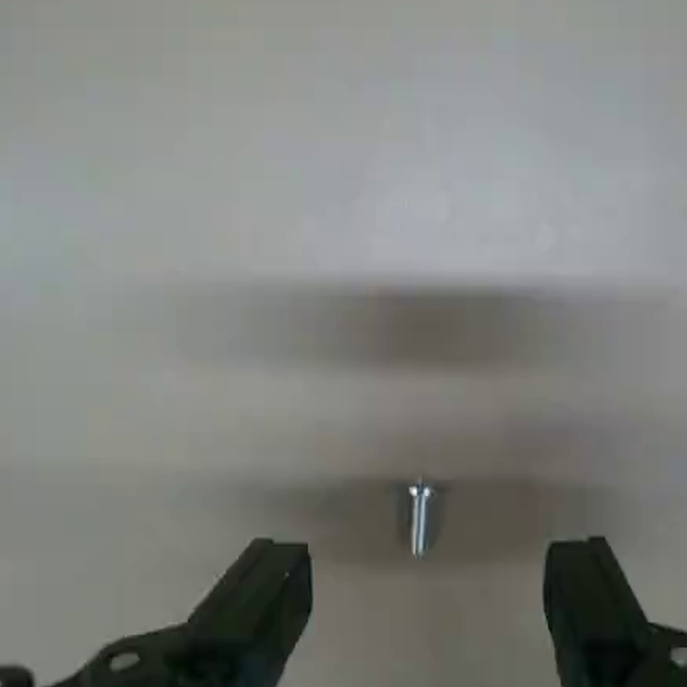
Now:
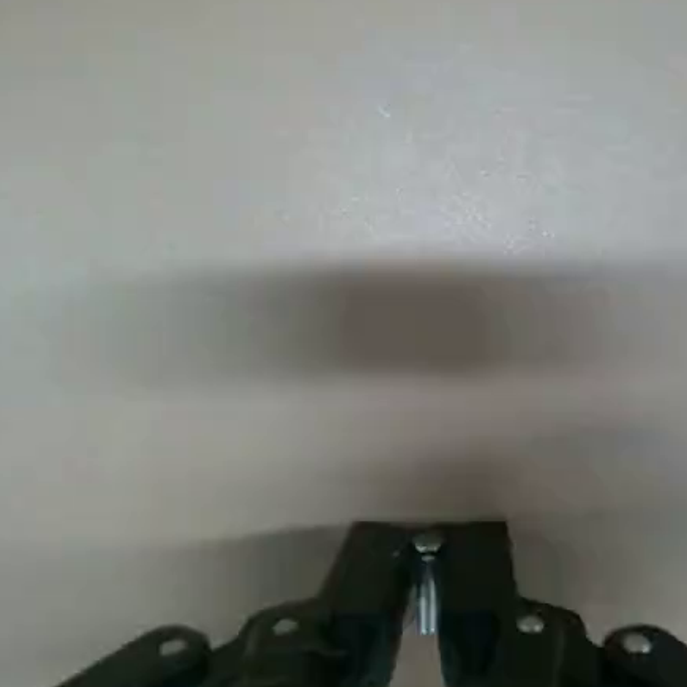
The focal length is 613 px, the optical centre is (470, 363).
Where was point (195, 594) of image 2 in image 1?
[258, 505]
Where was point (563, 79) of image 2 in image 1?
[558, 173]
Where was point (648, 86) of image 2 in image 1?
[616, 183]
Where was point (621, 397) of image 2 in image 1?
[577, 396]
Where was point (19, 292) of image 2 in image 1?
[166, 277]
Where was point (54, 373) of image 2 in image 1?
[181, 336]
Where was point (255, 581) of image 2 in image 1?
[302, 500]
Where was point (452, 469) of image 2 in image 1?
[452, 435]
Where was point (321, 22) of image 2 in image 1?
[397, 117]
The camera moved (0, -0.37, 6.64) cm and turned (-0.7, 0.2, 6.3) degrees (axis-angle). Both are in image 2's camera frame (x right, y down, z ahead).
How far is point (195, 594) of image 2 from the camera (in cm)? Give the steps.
Same point in image 1: (258, 505)
Lens distortion: small
With the camera's turn undone = (258, 505) rotated by (0.7, -0.2, -6.3) degrees = (273, 520)
Shift in x = 273 - 195 = 78 px
Pixels from centre = 273 - 470 = -197 px
Depth = (focal length · move right - pixels from centre · move ahead) / shift = (613 · 0 - (-197) · 6.64) / 78 = (0 - (-1308.08)) / 78 = 1308.08 / 78 = 16.8 cm
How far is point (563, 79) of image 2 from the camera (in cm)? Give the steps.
Same point in image 1: (558, 173)
Lens distortion: small
With the camera's turn undone = (558, 173) rotated by (0.7, -0.2, -6.3) degrees = (534, 156)
Shift in y = 156 - 79 = 77 px
Pixels from centre = 156 - 363 = -207 px
Depth = (focal length · move down - pixels from centre · move ahead) / shift = (613 · (-0.37) - (-207) · 6.64) / 77 = (-226.81 - (-1374.48)) / 77 = 1147.67 / 77 = 14.9 cm
